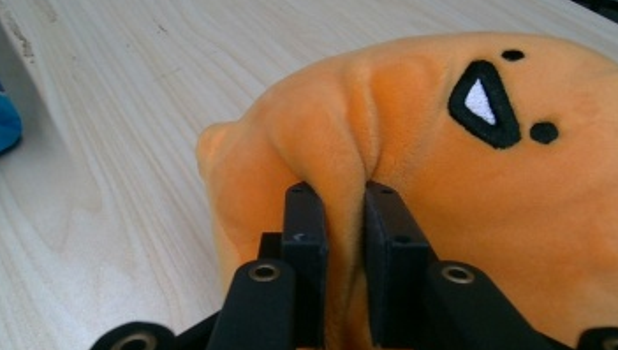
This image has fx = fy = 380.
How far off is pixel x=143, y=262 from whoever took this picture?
That's 16.5 cm.

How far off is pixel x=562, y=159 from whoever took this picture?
That's 10.1 cm.

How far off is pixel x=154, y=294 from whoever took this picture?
That's 15.8 cm.

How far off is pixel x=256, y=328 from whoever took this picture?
That's 5.4 cm.

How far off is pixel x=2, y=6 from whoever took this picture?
That's 27.4 cm.

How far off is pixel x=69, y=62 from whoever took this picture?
That's 24.0 cm.

